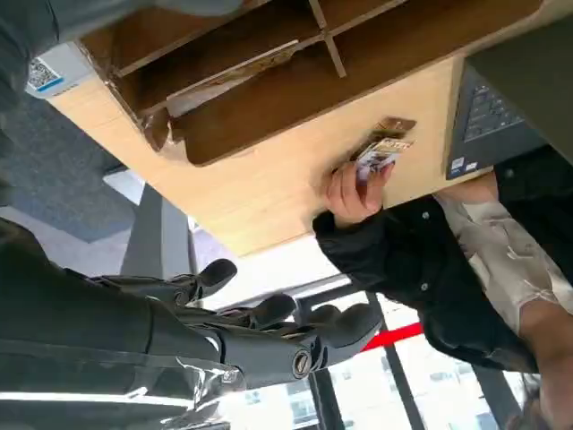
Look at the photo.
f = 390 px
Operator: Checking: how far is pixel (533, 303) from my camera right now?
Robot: Looks like 591 mm.
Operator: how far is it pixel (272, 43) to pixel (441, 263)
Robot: The distance is about 565 mm.
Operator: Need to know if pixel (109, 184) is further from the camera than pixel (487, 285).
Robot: Yes
